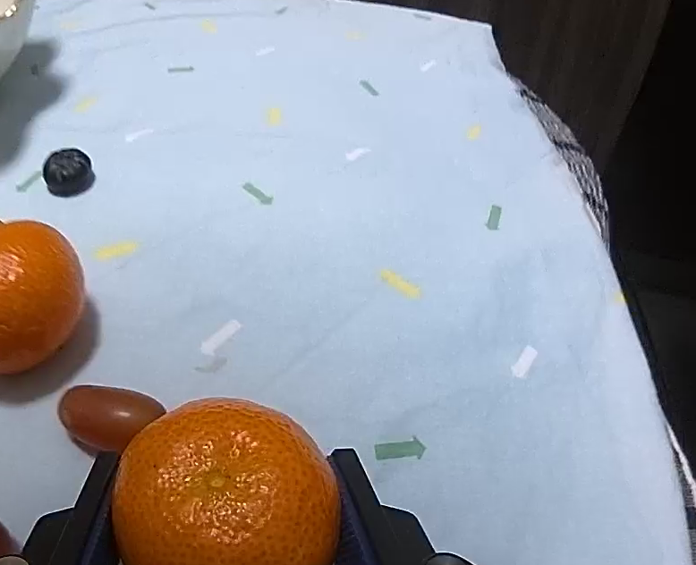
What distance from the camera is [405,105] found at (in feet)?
0.907

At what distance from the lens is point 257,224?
19.9 centimetres

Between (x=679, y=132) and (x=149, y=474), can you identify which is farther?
(x=679, y=132)

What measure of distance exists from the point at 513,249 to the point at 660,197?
540 mm

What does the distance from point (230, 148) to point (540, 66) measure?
0.593 m

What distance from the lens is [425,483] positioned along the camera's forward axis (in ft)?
0.458

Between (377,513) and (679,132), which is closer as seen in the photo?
(377,513)

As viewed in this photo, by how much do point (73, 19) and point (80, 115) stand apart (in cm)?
14.5

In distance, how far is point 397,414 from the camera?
15.3 cm

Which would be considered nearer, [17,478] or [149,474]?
[149,474]

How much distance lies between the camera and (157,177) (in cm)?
21.1

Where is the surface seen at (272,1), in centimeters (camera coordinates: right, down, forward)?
(-4.5, -20.5, 36.3)

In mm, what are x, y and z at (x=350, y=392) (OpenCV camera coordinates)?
(1, 31, 156)

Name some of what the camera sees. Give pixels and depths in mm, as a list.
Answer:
- orange tangerine [228, 509]: 84 mm

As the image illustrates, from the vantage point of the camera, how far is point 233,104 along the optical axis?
0.257m

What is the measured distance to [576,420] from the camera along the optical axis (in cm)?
15.8

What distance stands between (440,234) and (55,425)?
5.86 inches

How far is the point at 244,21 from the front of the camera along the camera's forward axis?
33.3cm
